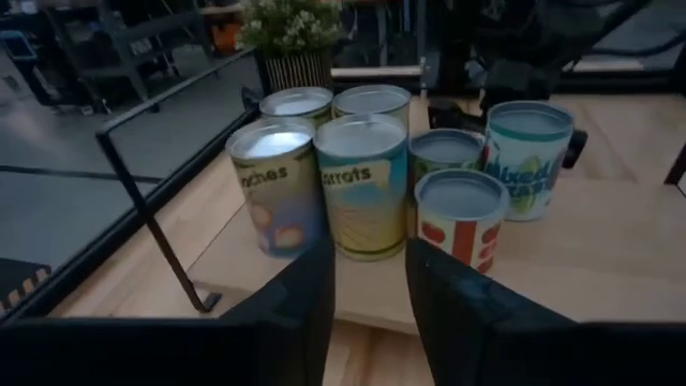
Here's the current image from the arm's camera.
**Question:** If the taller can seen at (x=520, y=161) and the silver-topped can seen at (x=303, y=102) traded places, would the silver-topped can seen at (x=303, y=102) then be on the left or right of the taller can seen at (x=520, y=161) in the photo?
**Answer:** Right

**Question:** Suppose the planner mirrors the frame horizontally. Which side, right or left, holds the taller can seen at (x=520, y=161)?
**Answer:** Left

